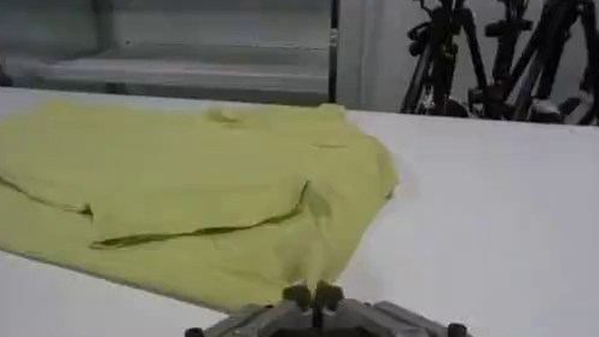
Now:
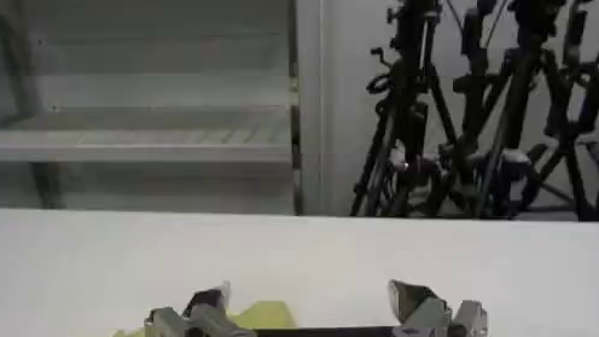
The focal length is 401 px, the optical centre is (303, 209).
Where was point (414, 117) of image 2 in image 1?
[444, 57]
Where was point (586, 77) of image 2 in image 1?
out of view
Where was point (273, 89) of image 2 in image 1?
[321, 33]
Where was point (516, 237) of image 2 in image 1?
[486, 129]
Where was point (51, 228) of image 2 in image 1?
[136, 106]
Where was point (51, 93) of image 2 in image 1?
[126, 29]
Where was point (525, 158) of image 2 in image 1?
[555, 110]
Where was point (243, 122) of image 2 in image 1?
[290, 60]
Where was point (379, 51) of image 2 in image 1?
out of view
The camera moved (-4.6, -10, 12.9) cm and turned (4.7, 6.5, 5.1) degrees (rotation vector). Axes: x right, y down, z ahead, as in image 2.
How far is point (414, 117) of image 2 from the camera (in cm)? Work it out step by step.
In image 1: (444, 57)
Lens distortion: small
Without the rotation = (444, 57) rotated by (-4.7, -6.5, -5.1) degrees = (380, 88)
Disparity in x = 380 - 414 = -34 px
Pixels from centre = 380 - 303 = 77 px
Depth = (focal length × move right - pixels from centre × move ahead) / disparity = (401 × (-4.6) - 77 × 12.9) / (-34) = (-1844.6 - 993.3) / (-34) = -2837.9 / (-34) = 83.5 cm
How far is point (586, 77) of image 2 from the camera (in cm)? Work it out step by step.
In image 1: out of view, so can't triangulate
Estimated depth ≈ 102.9 cm
